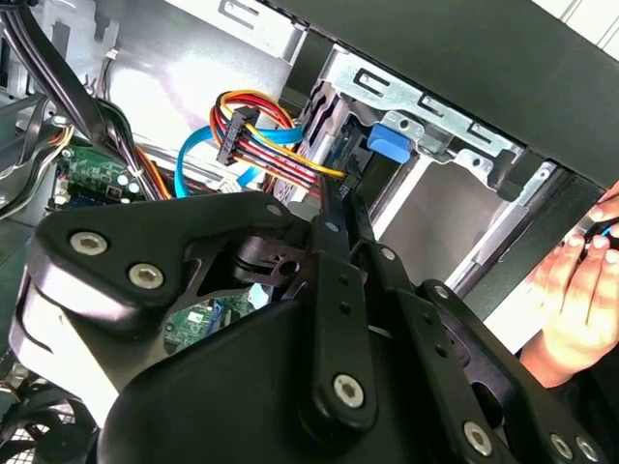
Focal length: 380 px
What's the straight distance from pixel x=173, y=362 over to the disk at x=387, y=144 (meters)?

The direct distance between pixel x=173, y=362 and the disk at x=387, y=144 works out to 0.110 m.

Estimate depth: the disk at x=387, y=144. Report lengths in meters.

From the lens, the disk at x=387, y=144 is about 0.144 m away.

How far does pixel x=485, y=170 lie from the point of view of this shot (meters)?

The distance between the camera and pixel x=485, y=170 comes out to 0.157 m.

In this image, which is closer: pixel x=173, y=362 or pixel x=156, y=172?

From the camera's viewpoint, the closer of pixel x=173, y=362 and pixel x=156, y=172 is pixel x=173, y=362.

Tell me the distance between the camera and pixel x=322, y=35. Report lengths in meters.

The distance between the camera and pixel x=322, y=35 comes out to 0.118 m.

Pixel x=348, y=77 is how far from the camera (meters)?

Along the camera's viewing axis, pixel x=348, y=77 is 0.125 m out.

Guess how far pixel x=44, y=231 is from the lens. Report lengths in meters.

The distance between the camera and pixel x=44, y=231 comes out to 0.068 m.

